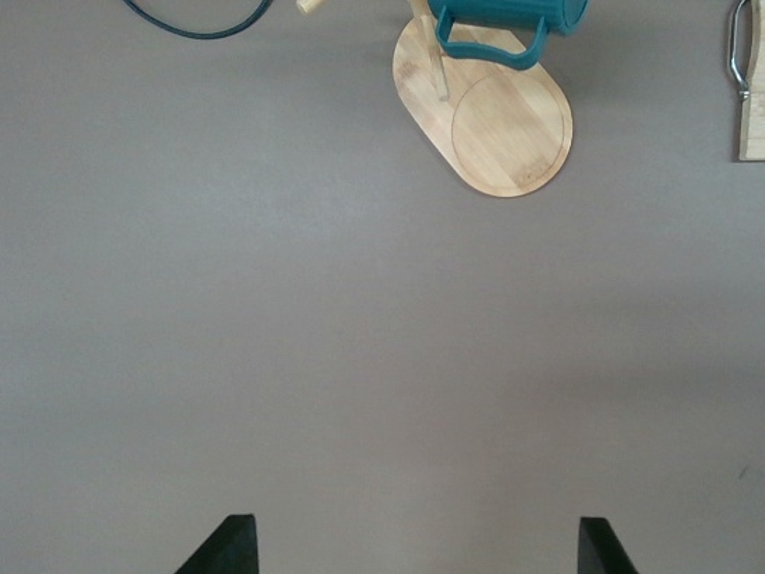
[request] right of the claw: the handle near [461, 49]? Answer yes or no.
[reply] yes
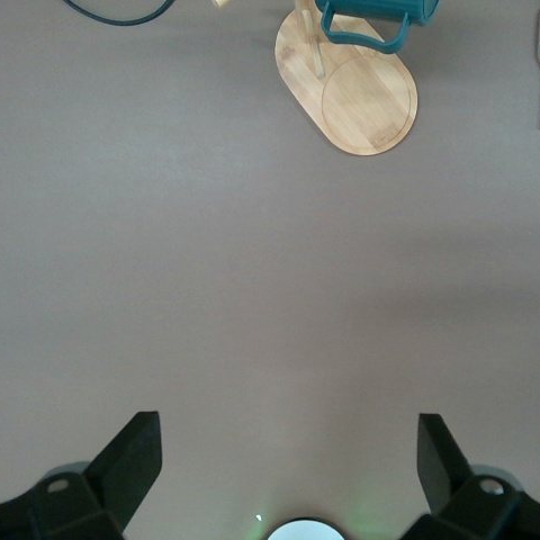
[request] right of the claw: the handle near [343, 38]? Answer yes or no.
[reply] yes
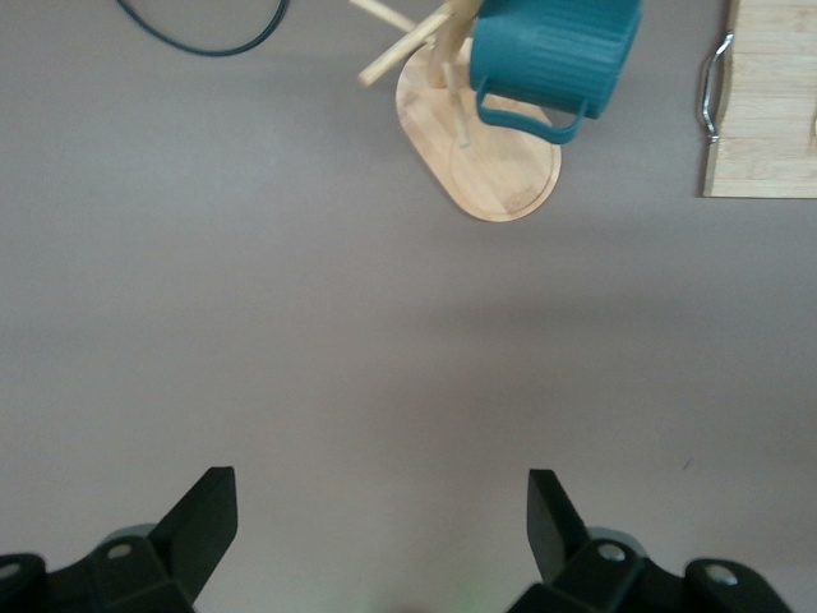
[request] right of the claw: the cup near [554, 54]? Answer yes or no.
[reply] yes
